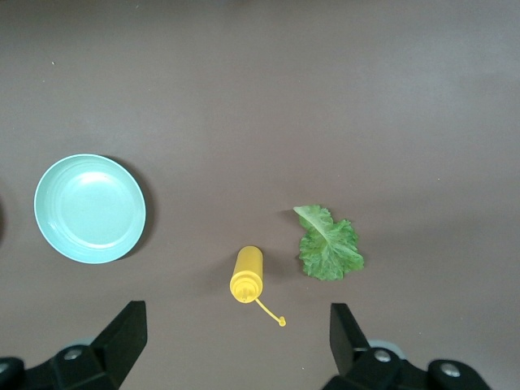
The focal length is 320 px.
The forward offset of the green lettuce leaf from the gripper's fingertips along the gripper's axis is 39.7 cm.
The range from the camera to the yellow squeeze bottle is 45.8 cm.
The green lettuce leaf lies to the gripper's right.
